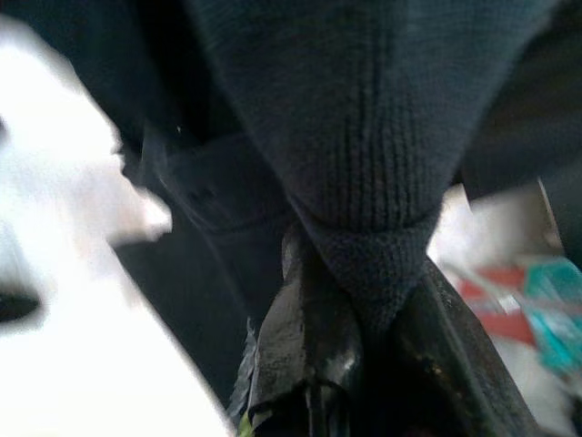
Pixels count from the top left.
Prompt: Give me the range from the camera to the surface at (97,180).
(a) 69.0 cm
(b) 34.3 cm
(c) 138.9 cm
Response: (a)

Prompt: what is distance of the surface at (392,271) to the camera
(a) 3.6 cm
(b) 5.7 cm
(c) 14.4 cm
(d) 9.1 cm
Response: (b)

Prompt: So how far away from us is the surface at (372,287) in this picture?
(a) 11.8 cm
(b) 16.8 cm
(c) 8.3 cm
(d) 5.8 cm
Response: (d)

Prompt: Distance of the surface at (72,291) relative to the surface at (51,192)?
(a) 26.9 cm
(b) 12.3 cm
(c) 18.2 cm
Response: (c)

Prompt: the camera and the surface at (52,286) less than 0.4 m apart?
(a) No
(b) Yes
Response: (a)

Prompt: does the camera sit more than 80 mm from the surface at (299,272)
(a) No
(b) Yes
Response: (a)

